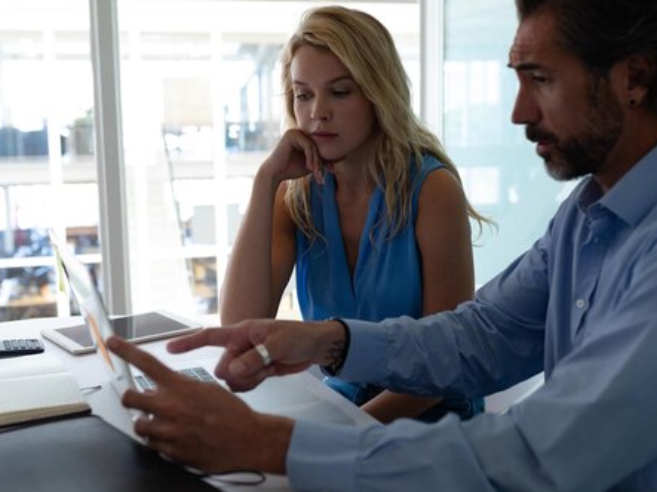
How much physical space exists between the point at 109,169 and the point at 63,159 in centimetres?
38

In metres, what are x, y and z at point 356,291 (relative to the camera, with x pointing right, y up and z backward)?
(0.06, -0.10, -1.83)

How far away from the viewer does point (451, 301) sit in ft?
5.71

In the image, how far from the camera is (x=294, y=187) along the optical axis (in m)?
2.02

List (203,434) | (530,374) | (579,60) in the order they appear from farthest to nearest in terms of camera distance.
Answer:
(530,374) → (579,60) → (203,434)

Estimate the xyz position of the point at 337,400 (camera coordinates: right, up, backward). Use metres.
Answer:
(0.01, -0.24, -1.27)

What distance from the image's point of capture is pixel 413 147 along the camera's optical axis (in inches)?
74.5

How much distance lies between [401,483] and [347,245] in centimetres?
104

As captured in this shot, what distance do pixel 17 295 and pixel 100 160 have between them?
0.94 metres

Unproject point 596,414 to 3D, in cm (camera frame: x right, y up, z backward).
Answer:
(29, -18, -87)

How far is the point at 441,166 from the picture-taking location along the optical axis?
185 centimetres

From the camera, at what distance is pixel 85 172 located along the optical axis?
10.8ft

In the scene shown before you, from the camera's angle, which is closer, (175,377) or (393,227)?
(175,377)

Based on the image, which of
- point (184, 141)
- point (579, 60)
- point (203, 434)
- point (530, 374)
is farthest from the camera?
point (184, 141)

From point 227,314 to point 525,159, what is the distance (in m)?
1.39

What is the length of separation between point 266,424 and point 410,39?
2.95 metres

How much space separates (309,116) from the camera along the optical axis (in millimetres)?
1906

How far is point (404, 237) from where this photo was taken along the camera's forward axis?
178cm

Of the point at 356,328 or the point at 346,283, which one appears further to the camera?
the point at 346,283

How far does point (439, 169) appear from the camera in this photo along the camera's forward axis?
184 centimetres

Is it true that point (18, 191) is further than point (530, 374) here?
Yes

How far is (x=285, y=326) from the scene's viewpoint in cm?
124

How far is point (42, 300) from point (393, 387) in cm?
266
